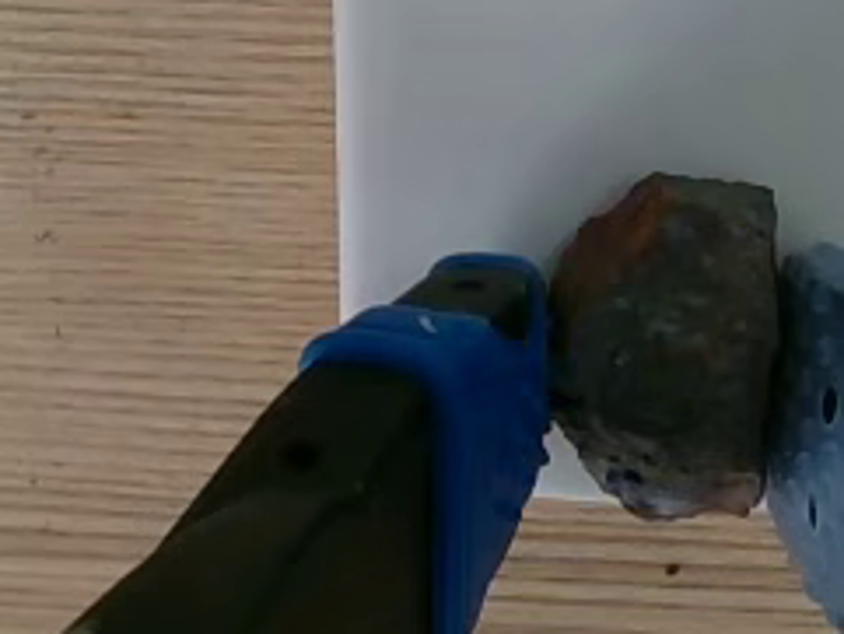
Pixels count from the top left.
To grasp the small mineral, what opening width is needed?
20 mm
What distance separates the small mineral from the camera?
120 mm
